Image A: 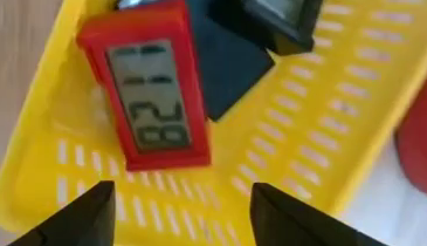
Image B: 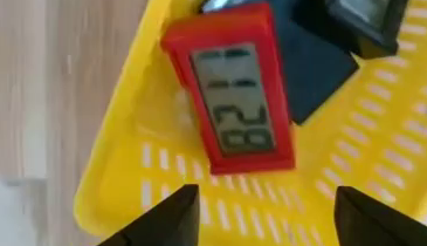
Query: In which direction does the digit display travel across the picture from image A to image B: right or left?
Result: right
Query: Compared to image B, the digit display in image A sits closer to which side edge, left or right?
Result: left
